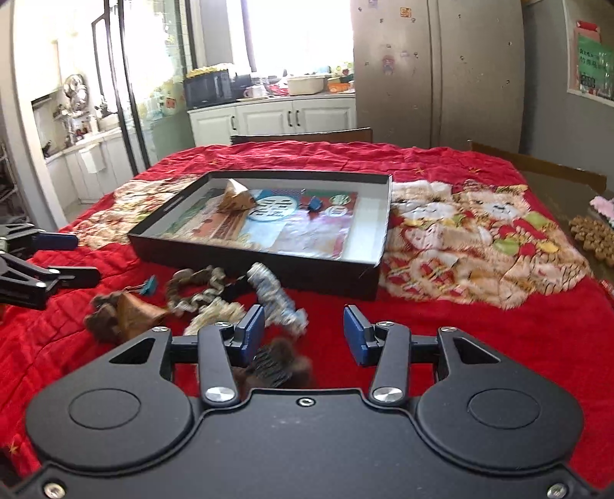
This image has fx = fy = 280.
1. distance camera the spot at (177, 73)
192.5 centimetres
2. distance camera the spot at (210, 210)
42.5 centimetres
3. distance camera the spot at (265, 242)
33.9 centimetres
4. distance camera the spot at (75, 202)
280.1 centimetres
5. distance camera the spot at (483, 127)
114.5 centimetres
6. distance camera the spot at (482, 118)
112.4 centimetres
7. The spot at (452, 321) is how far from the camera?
21.5 centimetres
